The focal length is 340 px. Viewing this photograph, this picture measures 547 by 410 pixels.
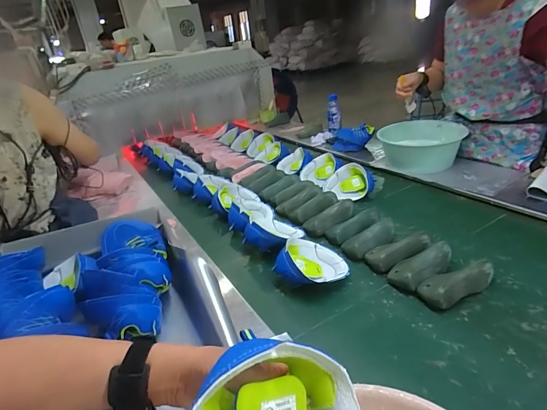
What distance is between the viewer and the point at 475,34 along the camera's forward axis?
1121mm

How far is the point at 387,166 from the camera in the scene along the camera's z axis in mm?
1379

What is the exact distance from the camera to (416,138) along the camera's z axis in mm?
1413

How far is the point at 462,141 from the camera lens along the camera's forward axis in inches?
50.77

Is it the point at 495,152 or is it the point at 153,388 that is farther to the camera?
the point at 495,152

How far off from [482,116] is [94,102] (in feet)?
6.047

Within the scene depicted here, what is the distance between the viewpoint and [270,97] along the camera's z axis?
91.40 inches

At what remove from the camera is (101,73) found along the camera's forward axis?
1.822m

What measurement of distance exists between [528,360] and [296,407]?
0.520 m

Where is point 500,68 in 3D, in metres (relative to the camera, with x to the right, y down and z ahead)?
(0.727, -0.438, 1.087)

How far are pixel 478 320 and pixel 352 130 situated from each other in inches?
42.96

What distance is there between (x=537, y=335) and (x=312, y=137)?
1367 mm

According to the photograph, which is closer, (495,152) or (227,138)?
(495,152)

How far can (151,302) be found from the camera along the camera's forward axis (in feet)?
2.184

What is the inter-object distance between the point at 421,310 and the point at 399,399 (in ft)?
1.181

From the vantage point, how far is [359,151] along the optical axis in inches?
62.74

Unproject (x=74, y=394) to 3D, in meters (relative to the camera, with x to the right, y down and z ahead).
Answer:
(-0.183, 0.174, 0.312)

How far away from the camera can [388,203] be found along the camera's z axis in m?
1.138

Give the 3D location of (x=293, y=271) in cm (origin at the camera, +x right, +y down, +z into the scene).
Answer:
(4.7, 15.7, 79.5)

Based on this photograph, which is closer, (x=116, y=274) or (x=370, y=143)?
(x=116, y=274)

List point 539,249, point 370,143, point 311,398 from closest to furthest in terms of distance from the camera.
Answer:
point 311,398 < point 539,249 < point 370,143

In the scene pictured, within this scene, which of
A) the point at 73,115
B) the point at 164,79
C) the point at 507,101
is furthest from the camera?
the point at 164,79

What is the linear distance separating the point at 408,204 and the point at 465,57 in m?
0.543
